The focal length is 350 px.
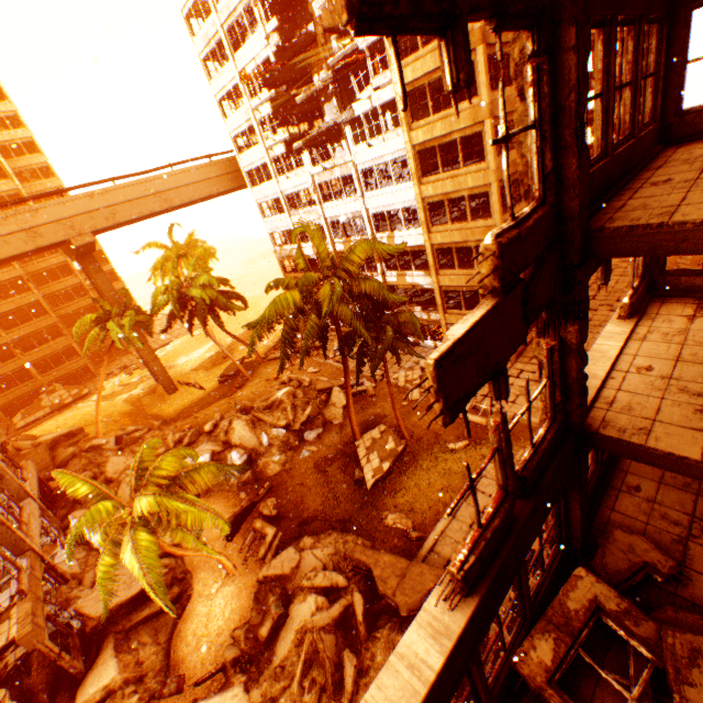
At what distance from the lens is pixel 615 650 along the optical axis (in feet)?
17.5

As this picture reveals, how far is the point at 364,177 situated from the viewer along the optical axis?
83.8 ft

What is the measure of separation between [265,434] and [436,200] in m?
18.5

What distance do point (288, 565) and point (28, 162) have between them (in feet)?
199

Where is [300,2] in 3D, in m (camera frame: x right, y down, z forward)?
(-3.96, -27.04, 27.25)

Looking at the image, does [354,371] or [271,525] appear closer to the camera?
[271,525]

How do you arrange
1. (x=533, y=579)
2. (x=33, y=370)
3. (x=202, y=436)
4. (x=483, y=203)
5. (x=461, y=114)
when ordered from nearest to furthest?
(x=533, y=579)
(x=461, y=114)
(x=202, y=436)
(x=483, y=203)
(x=33, y=370)

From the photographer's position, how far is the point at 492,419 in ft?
12.6

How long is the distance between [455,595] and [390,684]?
3.29ft

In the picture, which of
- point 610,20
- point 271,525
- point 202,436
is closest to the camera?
point 610,20

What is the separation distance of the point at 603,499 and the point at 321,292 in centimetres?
1081

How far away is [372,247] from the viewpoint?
1536 centimetres

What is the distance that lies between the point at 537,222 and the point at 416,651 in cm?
449

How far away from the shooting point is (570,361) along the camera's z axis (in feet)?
15.4

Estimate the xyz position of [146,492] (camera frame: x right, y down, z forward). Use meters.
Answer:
(-6.00, 4.13, 10.29)

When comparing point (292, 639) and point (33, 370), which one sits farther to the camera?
point (33, 370)

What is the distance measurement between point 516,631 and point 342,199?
27.6 m

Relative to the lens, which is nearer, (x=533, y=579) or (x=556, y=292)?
(x=556, y=292)

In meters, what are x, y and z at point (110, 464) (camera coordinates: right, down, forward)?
(-16.10, 7.52, 23.47)

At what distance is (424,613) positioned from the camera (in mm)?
3775

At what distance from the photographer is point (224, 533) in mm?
11688

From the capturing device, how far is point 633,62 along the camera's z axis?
5.14 metres

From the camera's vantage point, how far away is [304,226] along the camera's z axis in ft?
50.5
